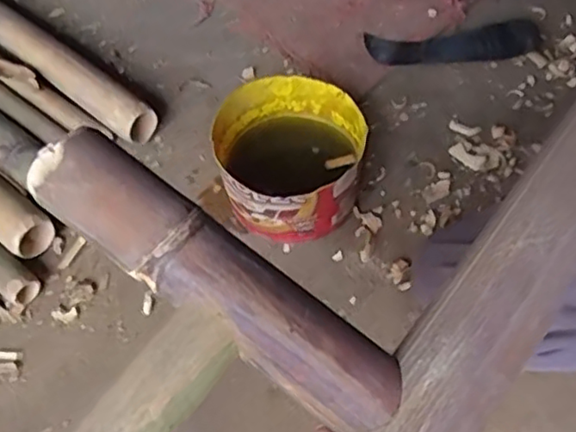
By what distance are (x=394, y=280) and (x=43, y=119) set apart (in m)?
0.44

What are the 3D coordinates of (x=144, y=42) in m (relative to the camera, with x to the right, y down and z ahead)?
(-0.186, -0.224, 0.816)

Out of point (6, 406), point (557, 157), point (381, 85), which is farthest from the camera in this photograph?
point (381, 85)

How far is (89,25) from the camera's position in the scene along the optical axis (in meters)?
0.84

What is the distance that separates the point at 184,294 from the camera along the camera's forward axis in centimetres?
34.7

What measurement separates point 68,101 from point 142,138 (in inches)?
4.25

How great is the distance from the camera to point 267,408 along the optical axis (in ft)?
1.89

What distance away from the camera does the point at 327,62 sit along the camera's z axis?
772 millimetres

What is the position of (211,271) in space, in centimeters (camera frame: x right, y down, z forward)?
(-4.1, 3.0, 34.3)

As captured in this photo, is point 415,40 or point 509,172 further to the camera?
point 415,40

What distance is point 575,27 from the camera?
2.535 feet

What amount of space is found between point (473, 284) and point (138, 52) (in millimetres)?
590

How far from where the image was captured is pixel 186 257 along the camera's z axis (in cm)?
34.4

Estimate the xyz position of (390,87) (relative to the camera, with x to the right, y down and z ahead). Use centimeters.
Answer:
(12.2, -15.3, 75.2)

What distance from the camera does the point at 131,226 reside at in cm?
34.7

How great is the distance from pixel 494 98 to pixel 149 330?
46.8 centimetres

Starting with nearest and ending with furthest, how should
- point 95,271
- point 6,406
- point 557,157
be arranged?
point 557,157 → point 6,406 → point 95,271

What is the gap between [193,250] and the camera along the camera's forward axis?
13.58 inches

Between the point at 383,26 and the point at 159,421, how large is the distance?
23.66 inches

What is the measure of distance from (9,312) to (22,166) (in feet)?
0.52

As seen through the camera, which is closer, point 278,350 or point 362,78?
point 278,350

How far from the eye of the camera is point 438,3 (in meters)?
0.79

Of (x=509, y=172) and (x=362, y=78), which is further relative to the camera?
(x=362, y=78)
